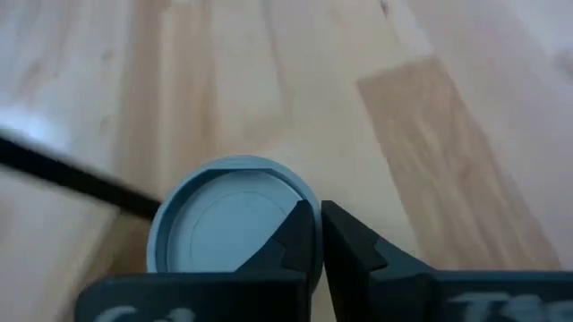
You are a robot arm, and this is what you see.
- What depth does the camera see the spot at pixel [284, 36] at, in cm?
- The spot at pixel [284, 36] lies at roughly 20.3 cm from the camera.
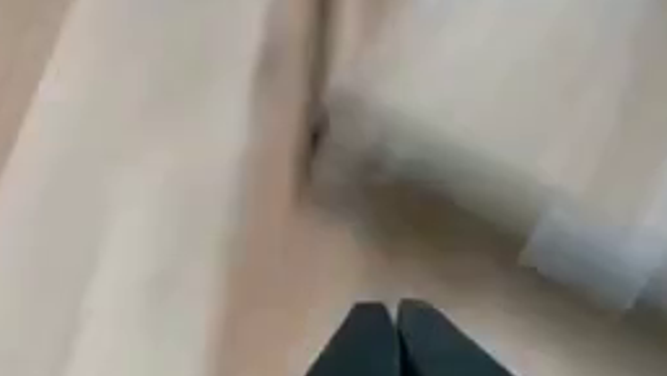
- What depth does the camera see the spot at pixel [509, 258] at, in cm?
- The spot at pixel [509, 258] lies at roughly 32.0 cm from the camera.
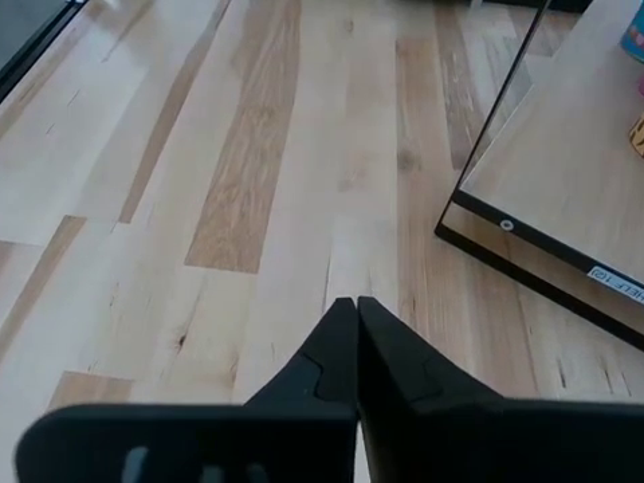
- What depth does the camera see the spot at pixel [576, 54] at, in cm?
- The spot at pixel [576, 54] lies at roughly 39.0 cm from the camera.
